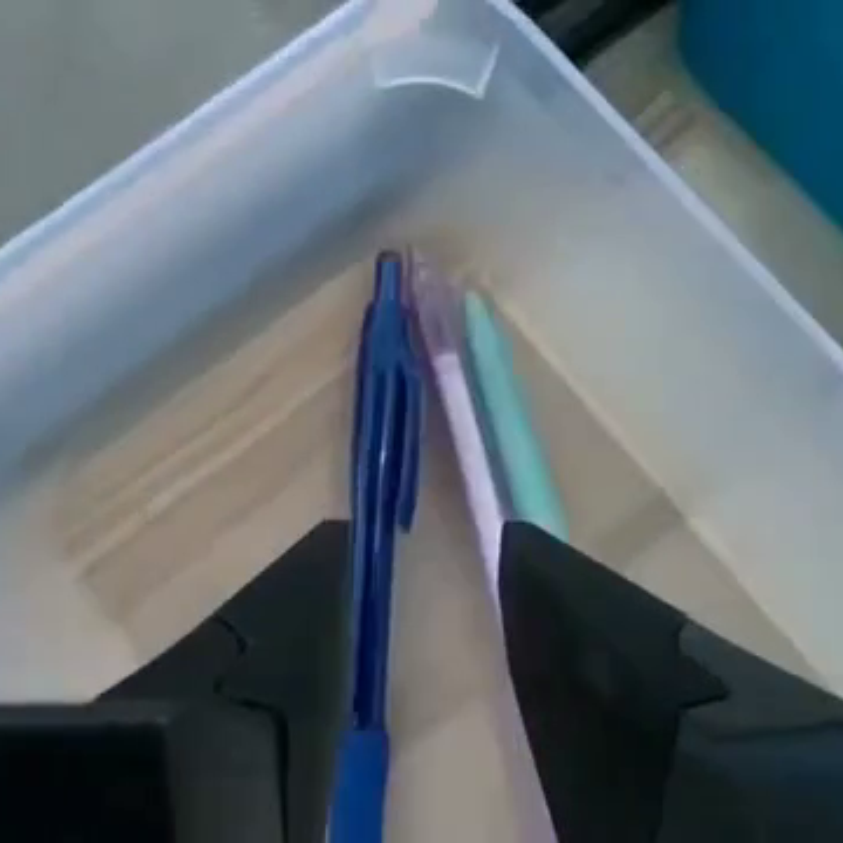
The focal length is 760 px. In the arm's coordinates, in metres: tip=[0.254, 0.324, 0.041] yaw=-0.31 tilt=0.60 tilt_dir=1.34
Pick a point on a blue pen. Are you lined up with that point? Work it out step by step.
Blue pen: at (385, 446)
Spot straight below the gripper: (432, 577)
Error right in the image ≈ -0.009 m
Error up in the image ≈ 0.025 m
Image right, in the arm's axes = (cos(yaw), sin(yaw)) = (cos(-0.31), sin(-0.31)) = (0.952, -0.305)
Image up, in the arm's axes = (-sin(yaw), cos(yaw)) = (0.305, 0.952)
Move = error right × image right + error up × image up = -0.009 × (0.952, -0.305) + 0.025 × (0.305, 0.952) = (-0.001, 0.027) m
New position = tip + move = (0.254, 0.324) + (-0.001, 0.027) = (0.253, 0.351) m
Distance to move = √((-0.001)² + 0.027²) = 0.027 m
Lined up (within 0.02 m)? 0.027 ≥ 0.02, so no
